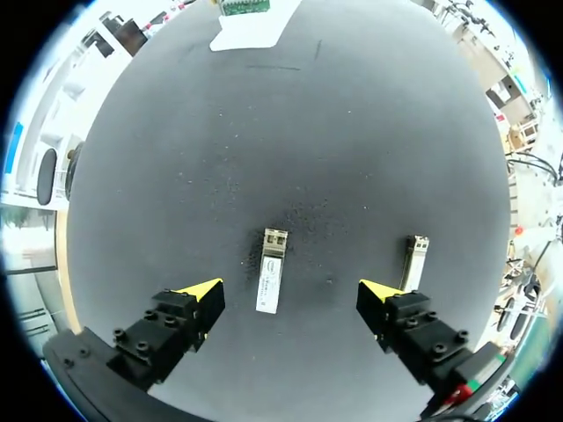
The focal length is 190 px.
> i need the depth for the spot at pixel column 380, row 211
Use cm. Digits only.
12.0
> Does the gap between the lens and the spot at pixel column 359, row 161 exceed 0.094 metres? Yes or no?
yes
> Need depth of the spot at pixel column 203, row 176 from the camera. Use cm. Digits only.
12.4
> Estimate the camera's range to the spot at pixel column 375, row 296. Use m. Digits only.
0.082
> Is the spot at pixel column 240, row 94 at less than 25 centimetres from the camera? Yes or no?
yes
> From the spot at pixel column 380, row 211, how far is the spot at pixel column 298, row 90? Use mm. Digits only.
117
